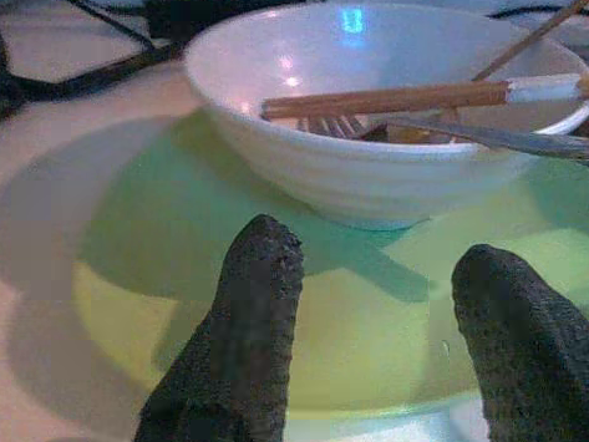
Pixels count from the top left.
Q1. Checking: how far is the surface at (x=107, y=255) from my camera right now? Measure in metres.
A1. ~0.19 m

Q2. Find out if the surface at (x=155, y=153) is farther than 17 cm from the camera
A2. Yes

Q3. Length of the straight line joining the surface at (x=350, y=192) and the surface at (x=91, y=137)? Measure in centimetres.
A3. ~20 cm

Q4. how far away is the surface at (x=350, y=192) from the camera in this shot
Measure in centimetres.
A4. ~16 cm

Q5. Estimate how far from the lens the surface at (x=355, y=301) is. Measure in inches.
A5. ~7 in

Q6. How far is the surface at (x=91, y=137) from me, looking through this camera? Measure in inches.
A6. ~12 in

